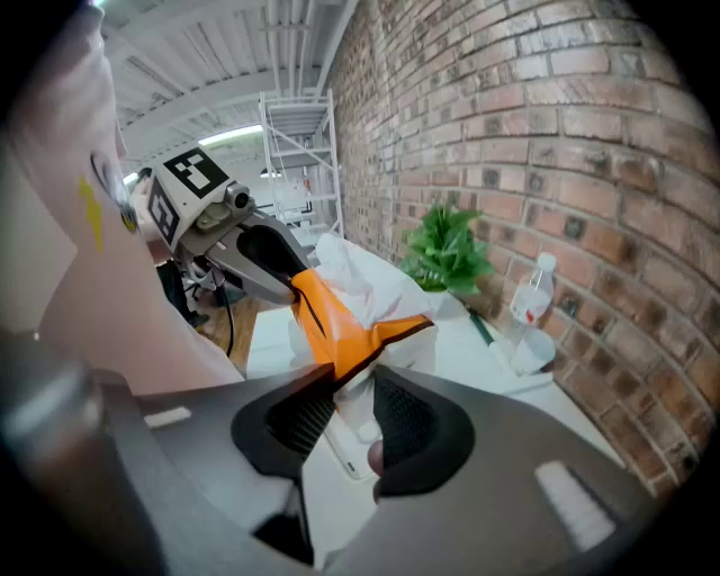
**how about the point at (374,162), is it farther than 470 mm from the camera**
Yep

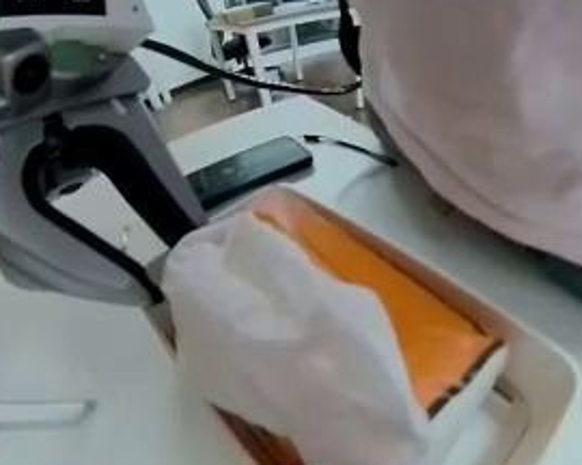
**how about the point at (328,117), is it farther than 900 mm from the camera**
Nope

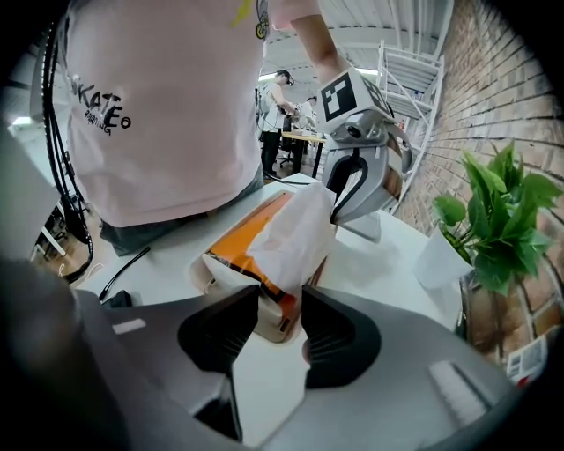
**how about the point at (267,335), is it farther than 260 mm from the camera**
Nope

